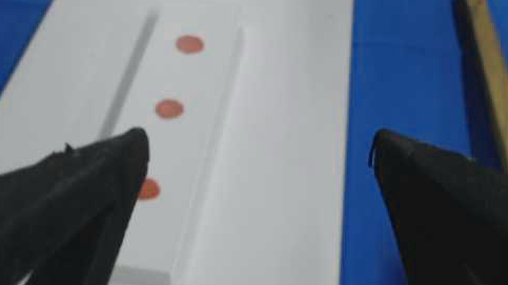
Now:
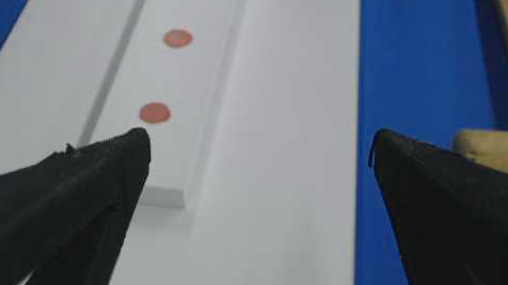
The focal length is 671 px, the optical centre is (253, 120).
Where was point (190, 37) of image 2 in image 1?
[182, 108]
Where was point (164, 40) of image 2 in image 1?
[156, 110]
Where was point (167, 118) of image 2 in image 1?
[157, 194]
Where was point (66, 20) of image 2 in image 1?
[60, 80]
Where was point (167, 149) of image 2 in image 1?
[156, 227]
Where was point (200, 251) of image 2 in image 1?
out of view
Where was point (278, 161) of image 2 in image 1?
[263, 238]
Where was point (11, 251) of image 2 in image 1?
on the gripper
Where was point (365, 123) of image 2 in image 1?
[350, 200]
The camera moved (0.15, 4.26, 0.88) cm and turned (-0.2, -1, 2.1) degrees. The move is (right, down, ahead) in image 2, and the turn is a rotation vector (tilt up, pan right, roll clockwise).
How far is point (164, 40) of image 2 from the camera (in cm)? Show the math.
In image 1: (156, 110)
Lens distortion: small
With the camera's turn undone = (156, 110) rotated by (0.2, 1, -2.1) degrees = (168, 111)
Disparity in y = 111 - 40 = 71 px
Pixels from centre = 111 - 120 = -9 px
Depth = (focal length * move down - pixels from centre * move ahead) / disparity = (671 * 4.26 - (-9) * 0.88) / 71 = (2858.46 - (-7.92)) / 71 = 2866.38 / 71 = 40.4 cm
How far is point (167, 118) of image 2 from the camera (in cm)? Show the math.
In image 1: (157, 194)
Lens distortion: small
With the camera's turn undone = (157, 194) rotated by (0.2, 1, -2.1) degrees = (172, 195)
Disparity in y = 195 - 118 = 77 px
Pixels from centre = 195 - 120 = 75 px
Depth = (focal length * move down - pixels from centre * move ahead) / disparity = (671 * 4.26 - 75 * 0.88) / 77 = (2858.46 - 66) / 77 = 2792.46 / 77 = 36.3 cm
